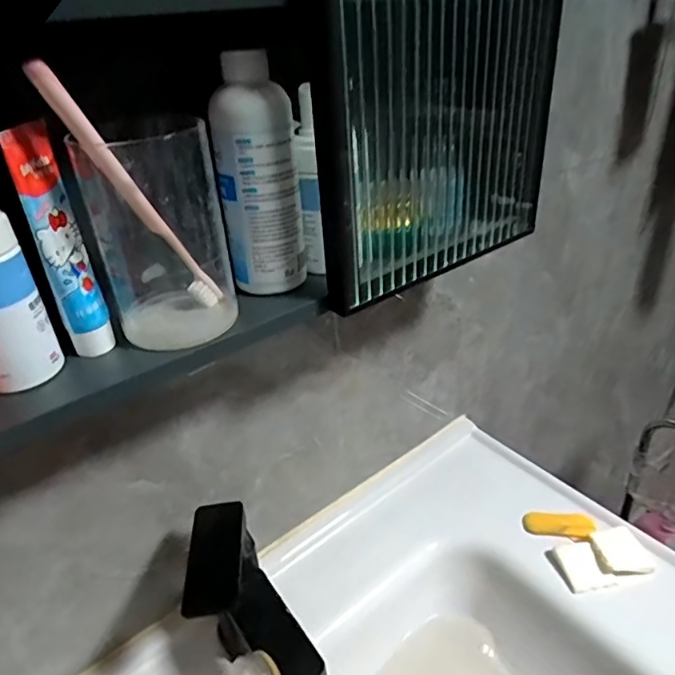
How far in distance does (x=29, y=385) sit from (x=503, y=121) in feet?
1.334

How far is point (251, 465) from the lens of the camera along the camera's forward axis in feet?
1.812

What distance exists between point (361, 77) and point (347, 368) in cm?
31.7

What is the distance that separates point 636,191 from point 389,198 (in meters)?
0.660

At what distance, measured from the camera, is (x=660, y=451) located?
80.1cm

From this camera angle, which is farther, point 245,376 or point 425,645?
point 425,645

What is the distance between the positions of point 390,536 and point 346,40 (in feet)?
1.698

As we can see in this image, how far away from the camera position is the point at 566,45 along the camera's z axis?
0.712m

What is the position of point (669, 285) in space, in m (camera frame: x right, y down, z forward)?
(0.723, -0.114, 1.173)

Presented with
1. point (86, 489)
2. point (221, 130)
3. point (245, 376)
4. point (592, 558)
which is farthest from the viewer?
point (592, 558)

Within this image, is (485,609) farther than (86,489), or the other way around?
(485,609)

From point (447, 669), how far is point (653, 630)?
207mm

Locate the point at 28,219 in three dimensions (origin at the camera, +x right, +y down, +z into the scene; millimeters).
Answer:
(-169, -65, 295)

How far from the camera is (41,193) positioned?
30.1 centimetres

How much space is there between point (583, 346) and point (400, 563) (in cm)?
54.4

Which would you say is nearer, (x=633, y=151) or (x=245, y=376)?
(x=245, y=376)

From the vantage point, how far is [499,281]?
2.311 feet

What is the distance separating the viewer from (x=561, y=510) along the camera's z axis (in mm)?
659

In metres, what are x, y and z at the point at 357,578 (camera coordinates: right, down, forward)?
(0.023, 0.277, 0.618)

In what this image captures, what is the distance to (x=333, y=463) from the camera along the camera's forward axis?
626mm

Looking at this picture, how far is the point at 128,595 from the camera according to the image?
19.85 inches

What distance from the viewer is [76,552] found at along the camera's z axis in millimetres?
453

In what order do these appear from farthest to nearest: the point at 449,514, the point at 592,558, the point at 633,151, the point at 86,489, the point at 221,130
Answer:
the point at 633,151, the point at 449,514, the point at 592,558, the point at 86,489, the point at 221,130
